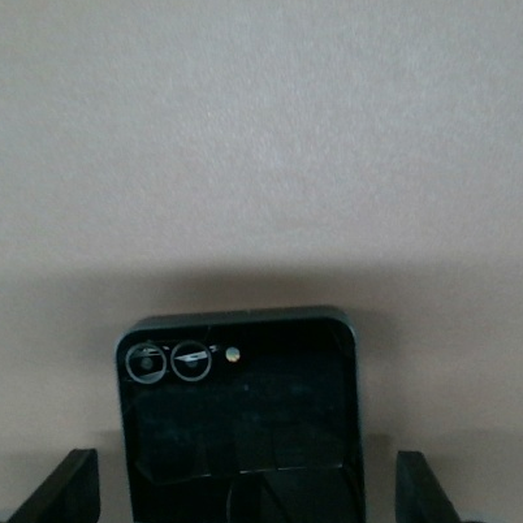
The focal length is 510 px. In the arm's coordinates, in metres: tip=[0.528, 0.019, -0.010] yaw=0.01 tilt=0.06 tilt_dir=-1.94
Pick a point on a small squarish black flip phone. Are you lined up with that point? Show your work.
Small squarish black flip phone: at (242, 455)
Spot straight below the gripper: (248, 462)
Error right in the picture ≈ 0.000 m
Error up in the picture ≈ 0.013 m
Picture right, in the arm's axes = (cos(yaw), sin(yaw)) = (cos(0.01), sin(0.01)) = (1.000, 0.010)
Picture up, in the arm's axes = (-sin(yaw), cos(yaw)) = (-0.010, 1.000)
Move = error right * picture right + error up * picture up = 0.000 * (1.000, 0.010) + 0.013 * (-0.010, 1.000) = (0.000, 0.013) m
New position = tip + move = (0.528, 0.019) + (0.000, 0.013) = (0.528, 0.032) m
Length of the move = sqrt(0.000^2 + 0.013^2) = 0.013 m
Lined up (within 0.02 m)? 0.013 < 0.02, so yes
